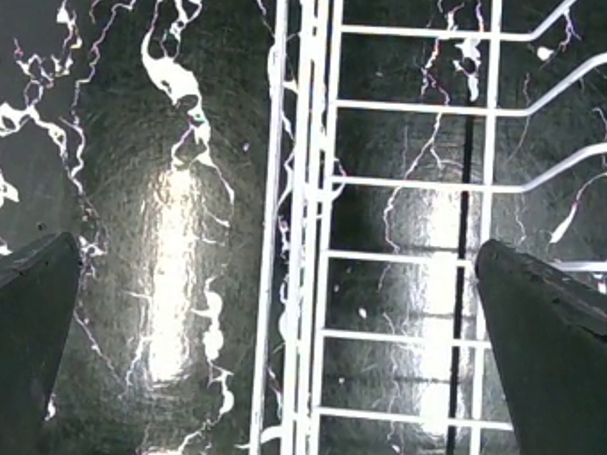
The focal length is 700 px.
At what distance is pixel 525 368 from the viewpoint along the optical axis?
0.12m

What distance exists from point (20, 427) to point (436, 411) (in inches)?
8.34

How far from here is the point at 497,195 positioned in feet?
0.96

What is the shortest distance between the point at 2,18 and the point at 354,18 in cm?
15.4

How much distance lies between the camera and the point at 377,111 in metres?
0.29

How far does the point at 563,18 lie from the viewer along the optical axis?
28.6cm

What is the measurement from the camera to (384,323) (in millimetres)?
298

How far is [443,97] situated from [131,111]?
133 millimetres

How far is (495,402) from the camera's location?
299 millimetres

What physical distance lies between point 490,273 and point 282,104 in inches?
6.42

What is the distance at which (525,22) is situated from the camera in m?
0.29

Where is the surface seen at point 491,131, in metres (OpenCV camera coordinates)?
(0.078, -0.040, 0.287)

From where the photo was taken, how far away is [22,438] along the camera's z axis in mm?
121

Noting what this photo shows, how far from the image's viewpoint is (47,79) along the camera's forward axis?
0.30m

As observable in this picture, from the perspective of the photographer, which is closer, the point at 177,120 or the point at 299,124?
the point at 299,124

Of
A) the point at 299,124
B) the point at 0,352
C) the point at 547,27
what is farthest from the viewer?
the point at 547,27

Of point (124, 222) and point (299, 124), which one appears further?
point (124, 222)

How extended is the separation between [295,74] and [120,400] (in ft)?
0.52

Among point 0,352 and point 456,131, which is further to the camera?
point 456,131

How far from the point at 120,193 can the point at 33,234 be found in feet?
0.14

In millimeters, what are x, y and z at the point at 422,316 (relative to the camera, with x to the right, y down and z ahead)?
(50, 37, 297)

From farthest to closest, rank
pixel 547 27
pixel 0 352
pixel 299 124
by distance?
pixel 547 27 → pixel 299 124 → pixel 0 352

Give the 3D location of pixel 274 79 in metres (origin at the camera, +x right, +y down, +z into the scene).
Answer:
(-0.012, -0.063, 0.291)
